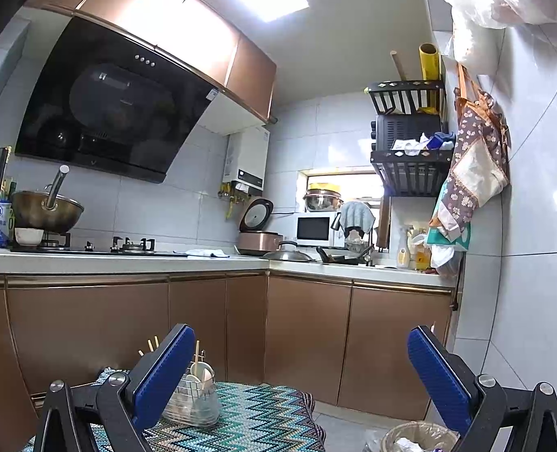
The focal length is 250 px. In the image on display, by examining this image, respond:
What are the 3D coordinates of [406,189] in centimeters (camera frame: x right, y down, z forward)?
(75.5, -23.6, 134.5)

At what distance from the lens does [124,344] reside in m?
0.604

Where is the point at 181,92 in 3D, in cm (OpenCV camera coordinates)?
(-46.9, -64.2, 100.4)

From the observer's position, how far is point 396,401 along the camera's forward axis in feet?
2.737

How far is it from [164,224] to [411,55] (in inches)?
74.69

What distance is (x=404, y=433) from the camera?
1.781 feet

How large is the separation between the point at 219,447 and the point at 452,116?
138.7 centimetres

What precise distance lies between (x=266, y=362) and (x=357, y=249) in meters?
0.890

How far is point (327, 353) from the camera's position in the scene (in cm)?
105.7

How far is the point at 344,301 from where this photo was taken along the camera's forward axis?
1.055 m

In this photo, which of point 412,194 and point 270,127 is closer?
point 412,194

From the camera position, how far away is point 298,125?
2.010 m

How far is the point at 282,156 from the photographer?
2035mm

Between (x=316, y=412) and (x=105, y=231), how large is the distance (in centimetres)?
142.6

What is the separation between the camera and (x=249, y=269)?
1160 mm

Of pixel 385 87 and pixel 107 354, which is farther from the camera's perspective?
pixel 385 87

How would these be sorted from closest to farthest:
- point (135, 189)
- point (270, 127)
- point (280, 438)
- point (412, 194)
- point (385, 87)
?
point (280, 438) < point (385, 87) < point (135, 189) < point (412, 194) < point (270, 127)

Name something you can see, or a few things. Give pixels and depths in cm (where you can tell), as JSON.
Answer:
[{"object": "tiled wall", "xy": [540, 261]}, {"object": "zigzag-patterned cloth", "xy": [247, 444], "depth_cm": 35.1}, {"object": "clear utensil holder", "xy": [193, 403]}]
